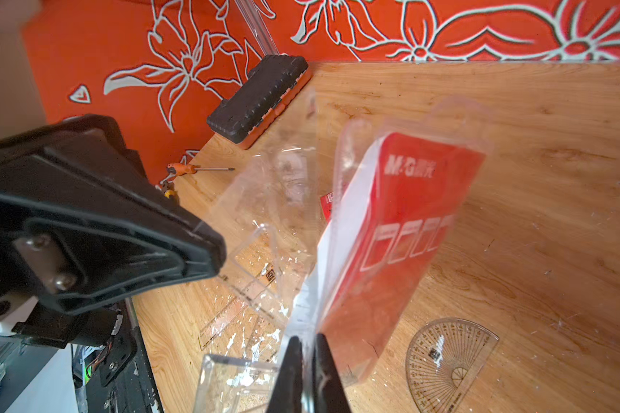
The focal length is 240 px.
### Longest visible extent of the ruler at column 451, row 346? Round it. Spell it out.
nine centimetres

